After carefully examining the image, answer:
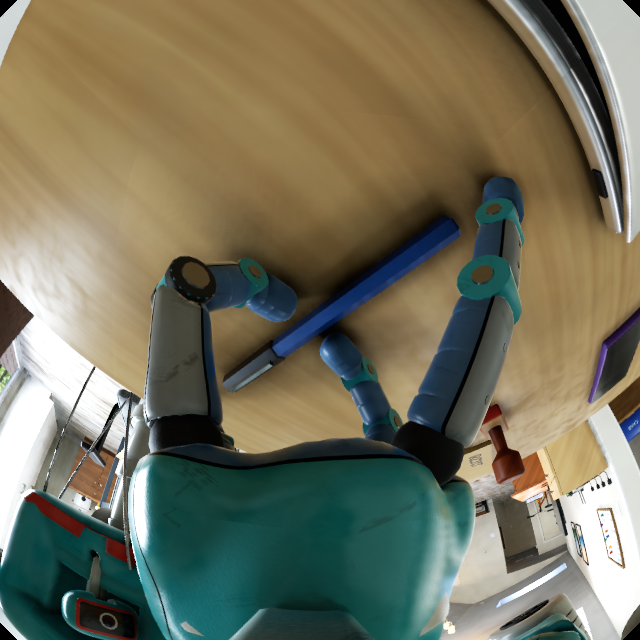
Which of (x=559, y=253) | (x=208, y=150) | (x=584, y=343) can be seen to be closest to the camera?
(x=208, y=150)

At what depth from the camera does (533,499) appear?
2.445 m

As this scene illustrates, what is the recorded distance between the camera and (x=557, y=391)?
17.9 centimetres

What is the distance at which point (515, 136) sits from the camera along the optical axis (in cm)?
6.5

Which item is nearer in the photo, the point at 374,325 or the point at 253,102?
the point at 253,102

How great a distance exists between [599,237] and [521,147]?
0.084m

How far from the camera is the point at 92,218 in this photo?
0.276ft

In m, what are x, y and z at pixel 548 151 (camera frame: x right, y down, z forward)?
(0.096, -0.071, 0.065)

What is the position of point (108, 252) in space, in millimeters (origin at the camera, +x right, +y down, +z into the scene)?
(-101, -32, 96)

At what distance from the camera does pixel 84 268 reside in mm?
100

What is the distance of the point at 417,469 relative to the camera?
1.26 inches

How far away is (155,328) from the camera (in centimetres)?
5.3

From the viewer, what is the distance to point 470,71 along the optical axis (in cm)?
5.2

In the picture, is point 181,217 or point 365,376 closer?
point 181,217

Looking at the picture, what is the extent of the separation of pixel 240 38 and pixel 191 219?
0.071 meters

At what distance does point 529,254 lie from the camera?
97mm

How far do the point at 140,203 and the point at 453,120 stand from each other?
0.123m

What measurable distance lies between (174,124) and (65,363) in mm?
2335

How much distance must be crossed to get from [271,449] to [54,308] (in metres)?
0.210

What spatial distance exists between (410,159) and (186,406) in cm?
9.7

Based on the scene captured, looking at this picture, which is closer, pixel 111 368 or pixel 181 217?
pixel 181 217

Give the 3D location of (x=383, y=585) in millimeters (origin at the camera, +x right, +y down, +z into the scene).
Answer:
(8, 32, 20)

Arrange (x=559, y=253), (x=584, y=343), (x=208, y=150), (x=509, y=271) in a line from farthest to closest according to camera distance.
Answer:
1. (x=584, y=343)
2. (x=559, y=253)
3. (x=208, y=150)
4. (x=509, y=271)
